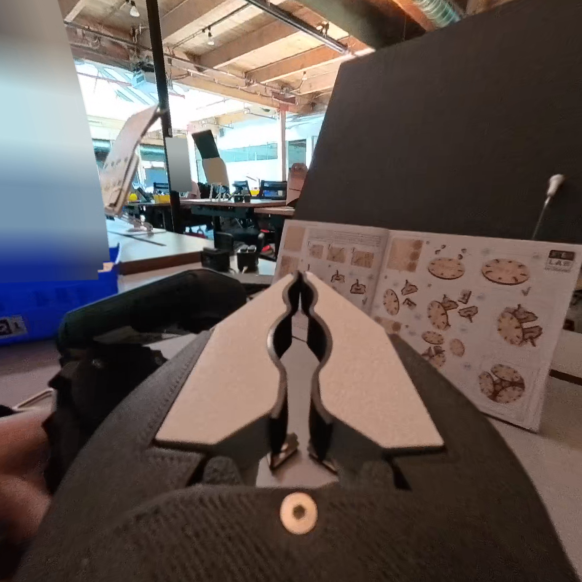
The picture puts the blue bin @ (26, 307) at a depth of 41.9 centimetres.
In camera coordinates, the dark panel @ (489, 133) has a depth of 33.5 centimetres.
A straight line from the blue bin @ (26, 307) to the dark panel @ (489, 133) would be 60.6 centimetres long.
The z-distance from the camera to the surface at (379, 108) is 44.0 centimetres.
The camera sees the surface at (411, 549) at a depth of 4.4 centimetres.
